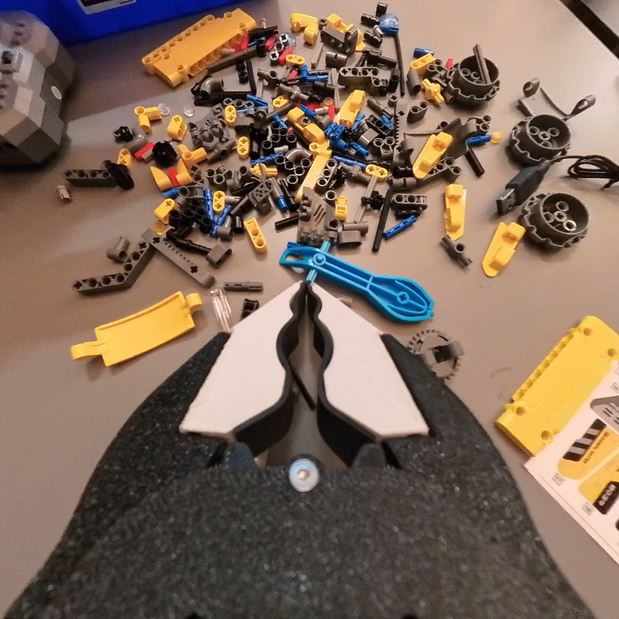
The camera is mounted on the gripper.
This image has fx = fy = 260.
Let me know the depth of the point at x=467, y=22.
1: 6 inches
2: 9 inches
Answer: 2
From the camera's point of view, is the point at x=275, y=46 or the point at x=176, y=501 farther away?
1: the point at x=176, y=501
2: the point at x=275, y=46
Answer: 2
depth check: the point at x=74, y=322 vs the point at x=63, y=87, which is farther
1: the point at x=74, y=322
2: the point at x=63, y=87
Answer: 2
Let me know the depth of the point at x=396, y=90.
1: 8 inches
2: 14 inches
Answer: 1
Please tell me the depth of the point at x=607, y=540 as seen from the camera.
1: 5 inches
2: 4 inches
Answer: 1
